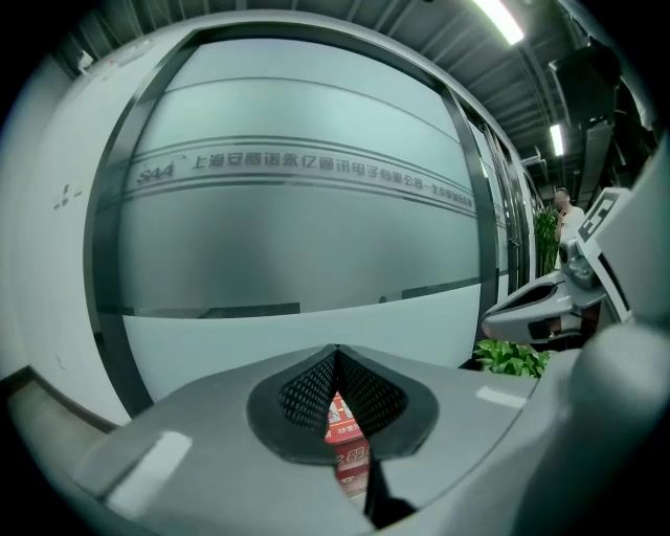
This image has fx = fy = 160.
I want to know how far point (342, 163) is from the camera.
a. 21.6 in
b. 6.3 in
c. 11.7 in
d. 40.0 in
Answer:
a
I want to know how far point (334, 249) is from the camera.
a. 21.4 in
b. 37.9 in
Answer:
a
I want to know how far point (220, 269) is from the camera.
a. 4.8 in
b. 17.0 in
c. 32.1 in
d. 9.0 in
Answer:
b
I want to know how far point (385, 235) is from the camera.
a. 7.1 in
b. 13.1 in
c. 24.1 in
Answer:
c
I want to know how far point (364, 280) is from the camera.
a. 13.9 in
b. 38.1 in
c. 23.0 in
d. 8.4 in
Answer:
c
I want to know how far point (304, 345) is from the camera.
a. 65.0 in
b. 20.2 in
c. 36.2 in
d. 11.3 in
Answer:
b
